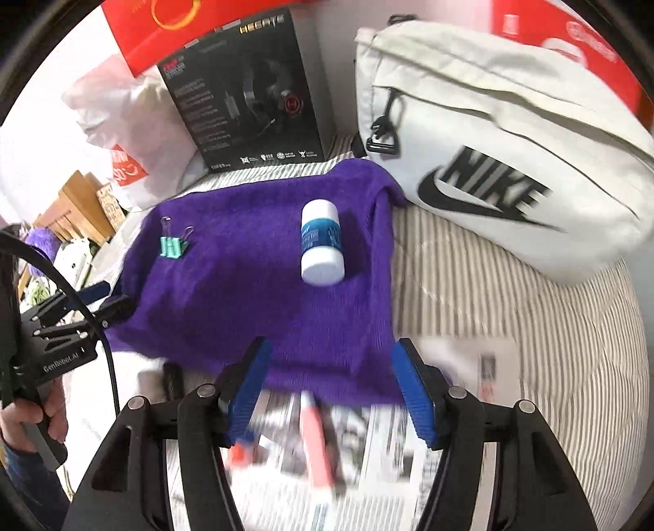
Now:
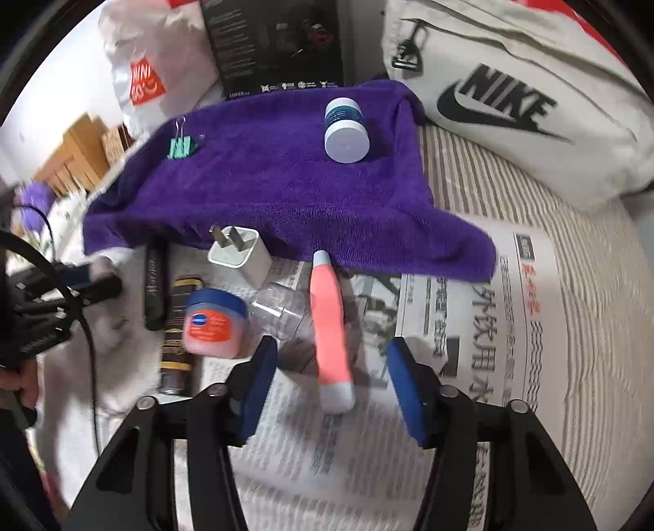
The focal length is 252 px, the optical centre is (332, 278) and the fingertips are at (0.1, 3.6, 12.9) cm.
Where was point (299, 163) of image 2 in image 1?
[282, 281]
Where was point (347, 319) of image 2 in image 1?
[328, 443]
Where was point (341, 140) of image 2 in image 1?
[316, 269]
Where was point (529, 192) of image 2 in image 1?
[511, 283]
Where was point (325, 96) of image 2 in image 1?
[302, 187]
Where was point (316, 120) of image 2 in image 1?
[295, 215]
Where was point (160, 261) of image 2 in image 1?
[178, 385]
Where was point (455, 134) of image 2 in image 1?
[438, 216]
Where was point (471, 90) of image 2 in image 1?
[454, 178]
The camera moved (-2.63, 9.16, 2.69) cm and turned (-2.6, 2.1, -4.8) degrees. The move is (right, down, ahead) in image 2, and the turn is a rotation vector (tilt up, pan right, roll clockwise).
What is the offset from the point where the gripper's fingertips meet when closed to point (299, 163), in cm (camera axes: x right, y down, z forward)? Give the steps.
Same point in image 1: (282, 281)
Lens distortion: too large to triangulate
Estimated depth ≈ 20.2 cm
Right of the camera ≈ -2.8 cm
Down from the camera ≈ -10.0 cm
From the fingertips = (right, down, depth) - fingertips = (-2.8, -10.0, 20.2) - (0.1, 3.6, 12.9) = (-2.9, -13.6, 7.3) cm
Is that point where the fingertips would close? no
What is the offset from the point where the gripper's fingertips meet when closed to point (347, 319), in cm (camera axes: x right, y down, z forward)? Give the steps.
Same point in image 1: (328, 443)
Lens distortion: too large to triangulate
Estimated depth ≈ 13.5 cm
Right of the camera = (x - centre x) · depth / focal length = (347 - 332) · 13.5 / 252 = 0.8 cm
Down from the camera = (y - centre y) · depth / focal length = (319 - 278) · 13.5 / 252 = 2.2 cm
From the fingertips = (right, down, depth) - fingertips = (0.8, 2.2, 13.5) - (0.1, 3.6, 12.9) = (0.7, -1.4, 0.6) cm
Is that point where the fingertips would close? maybe
